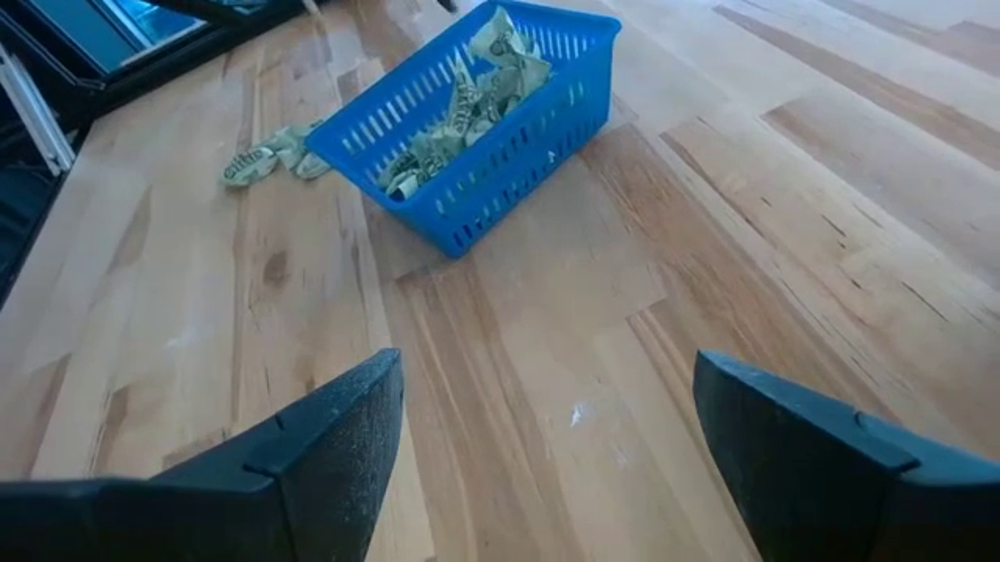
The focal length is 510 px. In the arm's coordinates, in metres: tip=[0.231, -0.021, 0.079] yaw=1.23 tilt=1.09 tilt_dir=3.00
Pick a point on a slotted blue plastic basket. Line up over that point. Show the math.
Slotted blue plastic basket: at (460, 203)
Spot straight below the gripper: (636, 499)
Gap right in the picture ≈ -0.061 m
Gap up in the picture ≈ 0.139 m
Picture right, in the arm's axes = (cos(yaw), sin(yaw)) = (cos(1.23), sin(1.23)) = (0.334, 0.942)
Picture up, in the arm's axes = (-sin(yaw), cos(yaw)) = (-0.942, 0.334)
Move = gap right · picture right + gap up · picture up = -0.061 · (0.334, 0.942) + 0.139 · (-0.942, 0.334) = (-0.151, -0.011) m
Target = tip + move = (0.231, -0.021) + (-0.151, -0.011) = (0.080, -0.032) m
Distance to move = √((-0.151)² + (-0.011)²) = 0.151 m
Lined up to begin with (within 0.02 m)? 0.151 ≥ 0.02, so no
